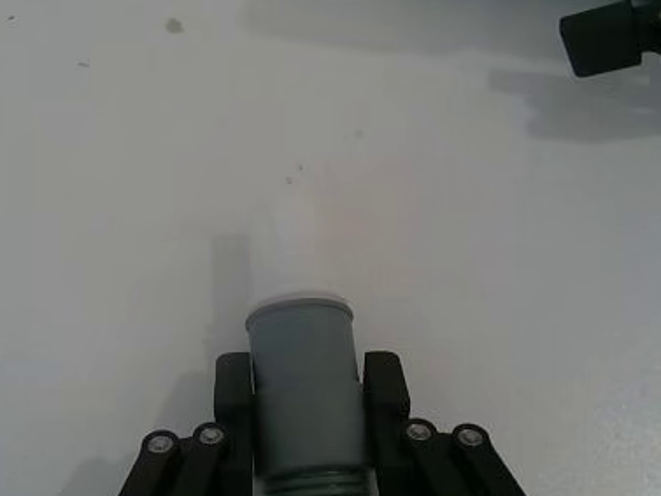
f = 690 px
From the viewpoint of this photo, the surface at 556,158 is 0.233 m away.
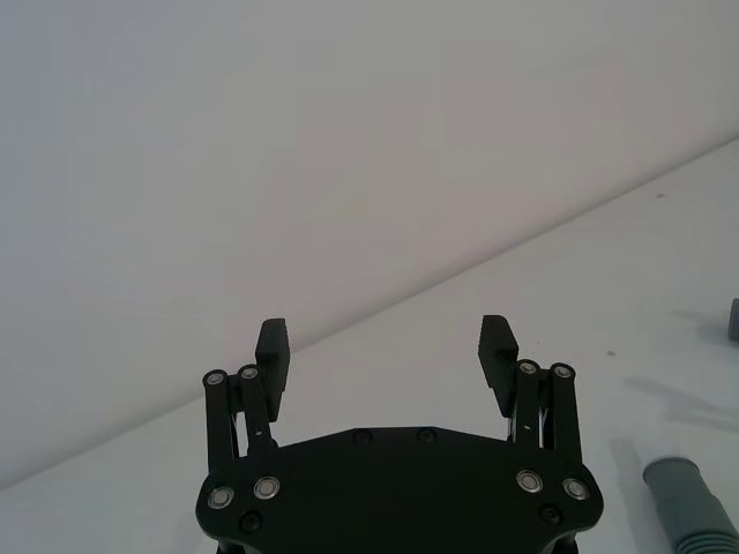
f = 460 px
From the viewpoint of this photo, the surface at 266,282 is 0.381 m away.
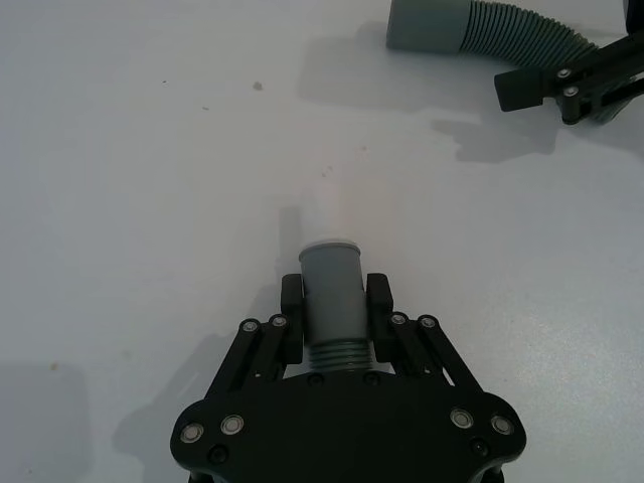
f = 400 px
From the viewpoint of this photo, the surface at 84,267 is 0.166 m away.
